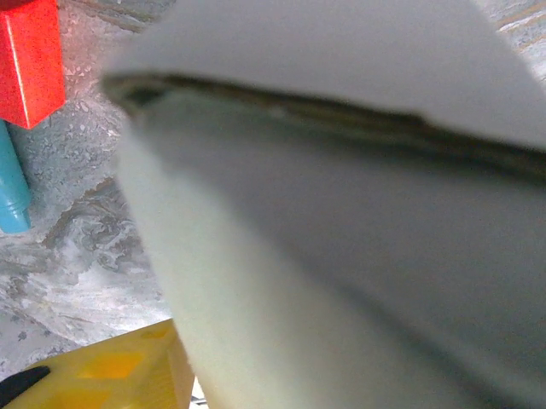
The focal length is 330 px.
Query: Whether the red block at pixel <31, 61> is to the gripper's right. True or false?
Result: False
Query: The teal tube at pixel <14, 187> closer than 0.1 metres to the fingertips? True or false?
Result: False
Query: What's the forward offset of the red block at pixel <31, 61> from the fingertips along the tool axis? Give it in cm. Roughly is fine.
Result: 9 centimetres
